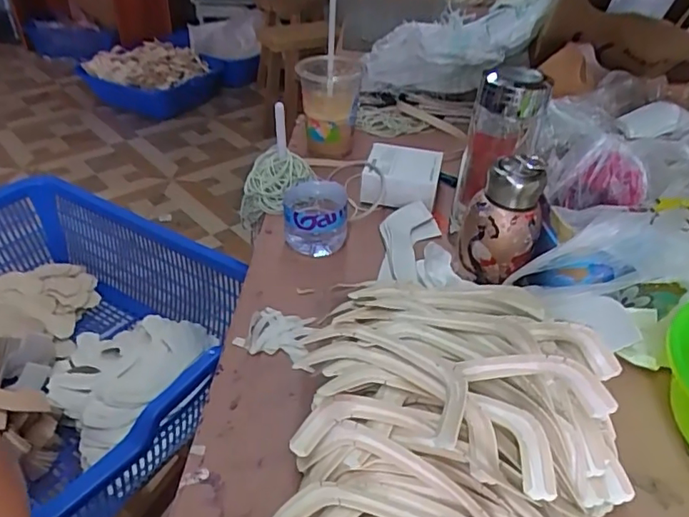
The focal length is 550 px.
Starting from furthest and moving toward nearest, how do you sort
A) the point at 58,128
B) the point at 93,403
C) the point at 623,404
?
the point at 58,128 > the point at 93,403 > the point at 623,404

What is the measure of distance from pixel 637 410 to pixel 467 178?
308 millimetres

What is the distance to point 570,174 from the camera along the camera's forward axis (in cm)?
58.4

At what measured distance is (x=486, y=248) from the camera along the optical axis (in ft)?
1.745

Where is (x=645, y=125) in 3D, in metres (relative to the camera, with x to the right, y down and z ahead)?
(0.377, -0.166, 0.709)

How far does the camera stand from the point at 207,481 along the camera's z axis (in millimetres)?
393

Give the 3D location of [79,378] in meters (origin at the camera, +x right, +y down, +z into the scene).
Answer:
(-0.340, 0.155, 0.699)

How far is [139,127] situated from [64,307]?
186.9cm

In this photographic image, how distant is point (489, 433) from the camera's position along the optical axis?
343mm

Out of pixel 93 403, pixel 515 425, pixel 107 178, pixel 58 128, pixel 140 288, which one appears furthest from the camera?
pixel 58 128

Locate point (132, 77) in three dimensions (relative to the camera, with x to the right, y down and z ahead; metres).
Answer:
(-0.996, -0.848, 2.614)

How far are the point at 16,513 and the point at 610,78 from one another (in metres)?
0.743

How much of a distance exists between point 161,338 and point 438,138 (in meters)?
0.500

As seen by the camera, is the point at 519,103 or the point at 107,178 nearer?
the point at 519,103

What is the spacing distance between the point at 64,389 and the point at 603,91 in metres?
0.760

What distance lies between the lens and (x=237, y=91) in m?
2.789

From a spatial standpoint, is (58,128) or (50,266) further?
(58,128)

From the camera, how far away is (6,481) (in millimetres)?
312

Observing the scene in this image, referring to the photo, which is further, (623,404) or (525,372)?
(623,404)

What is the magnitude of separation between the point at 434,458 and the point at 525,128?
35.3 centimetres

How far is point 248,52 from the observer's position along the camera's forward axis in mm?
2611

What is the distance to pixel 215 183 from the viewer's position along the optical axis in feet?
7.524

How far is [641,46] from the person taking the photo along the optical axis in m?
0.692
